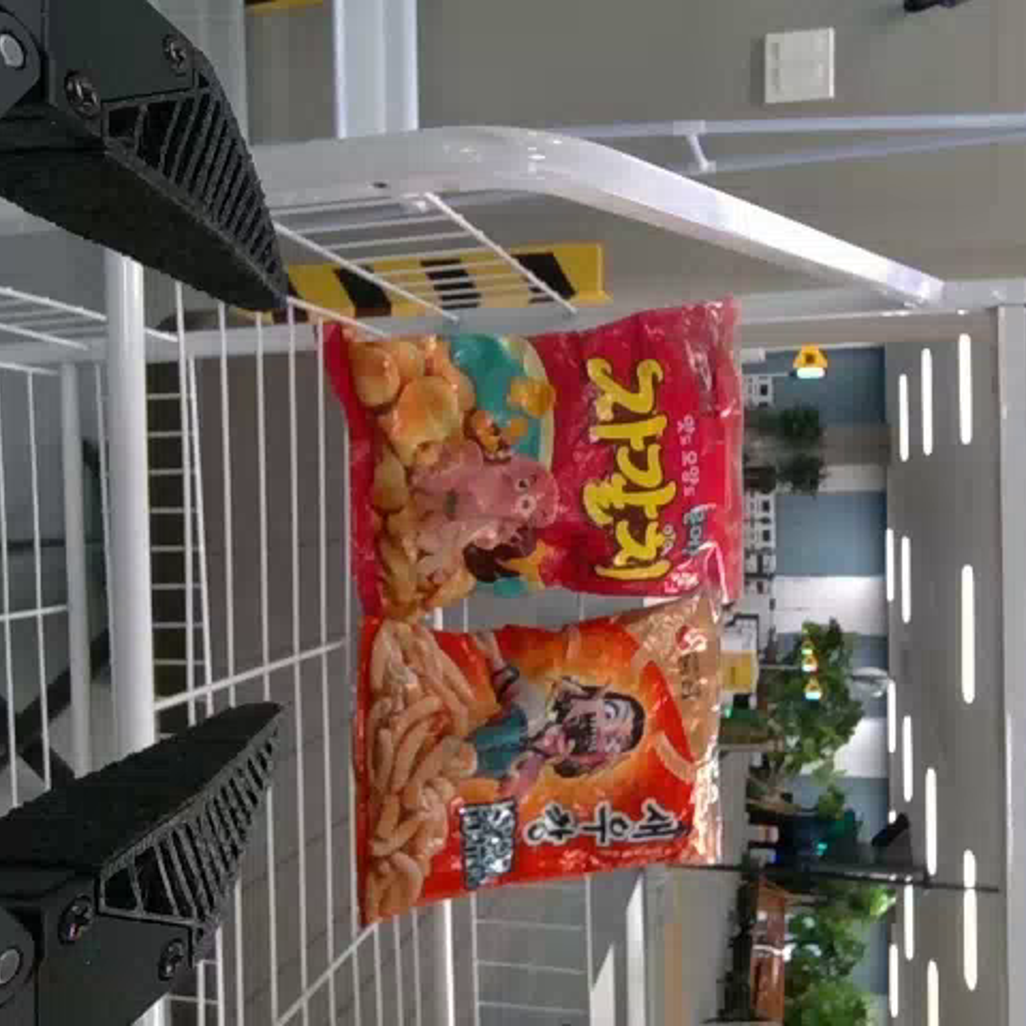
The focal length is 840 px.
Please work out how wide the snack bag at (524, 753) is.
About 20.0 centimeters.
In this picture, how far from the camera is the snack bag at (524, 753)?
About 44.5 centimeters.
